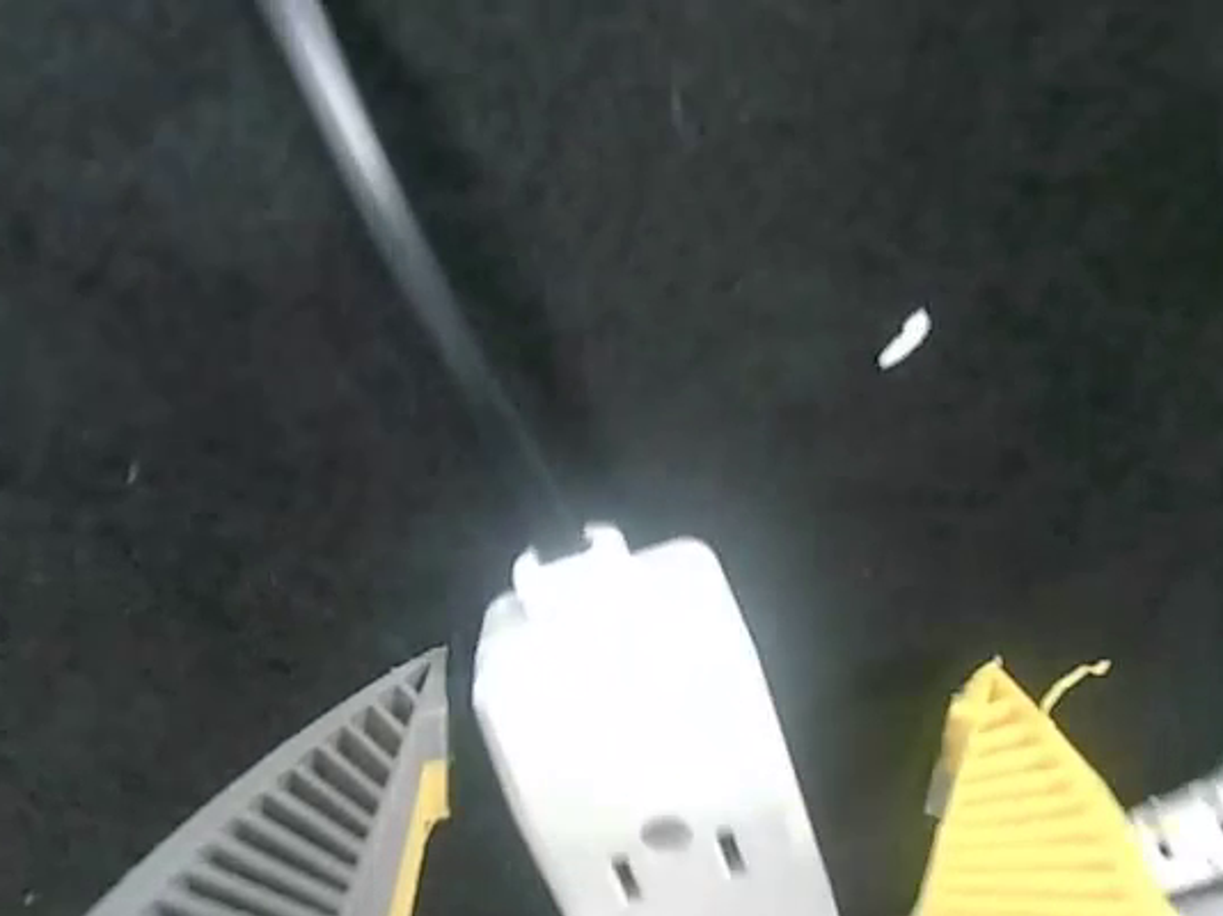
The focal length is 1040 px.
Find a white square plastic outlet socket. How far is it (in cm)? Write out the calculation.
Position in the image: (626, 711)
Edge pixels: (512, 803), (775, 716)
Size in the image = sqrt((775 - 512)^2 + (803 - 716)^2) = 277 px
Real size ≈ 3.0 cm
Depth = focal length * real size / size in the image = 1040 * 3.0 / 277 = 11.3 cm
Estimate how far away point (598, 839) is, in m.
0.116
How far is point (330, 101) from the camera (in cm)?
9.4
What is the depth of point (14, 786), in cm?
13.3
